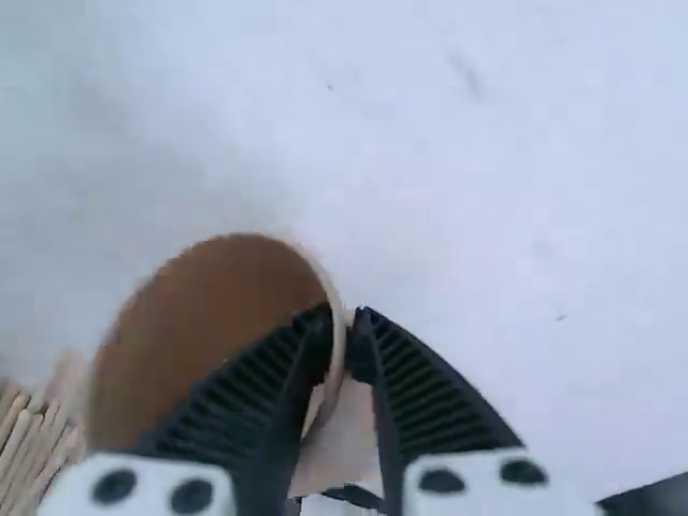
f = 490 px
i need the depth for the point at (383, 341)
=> ~11.2 centimetres
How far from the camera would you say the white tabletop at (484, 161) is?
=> ~15.6 centimetres
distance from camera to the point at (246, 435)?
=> ~8.8 centimetres
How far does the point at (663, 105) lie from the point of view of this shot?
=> ~14.4 centimetres
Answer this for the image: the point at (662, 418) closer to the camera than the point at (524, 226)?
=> No
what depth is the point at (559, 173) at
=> ~15.7 centimetres
